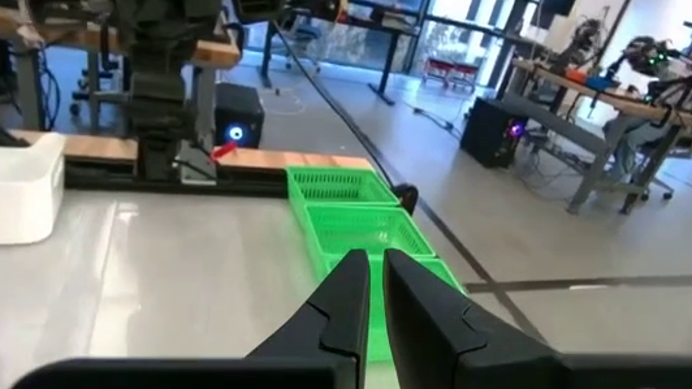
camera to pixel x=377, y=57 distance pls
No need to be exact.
192 inches
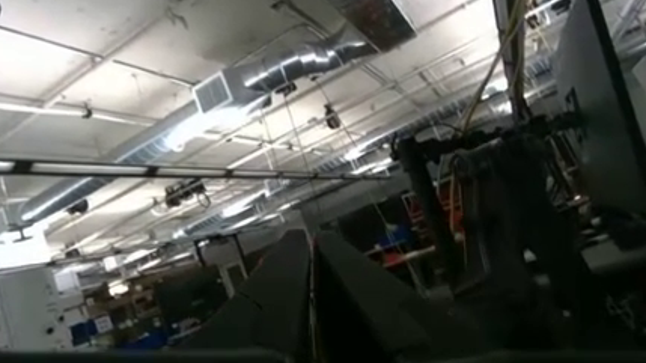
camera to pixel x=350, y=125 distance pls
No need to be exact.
212 inches
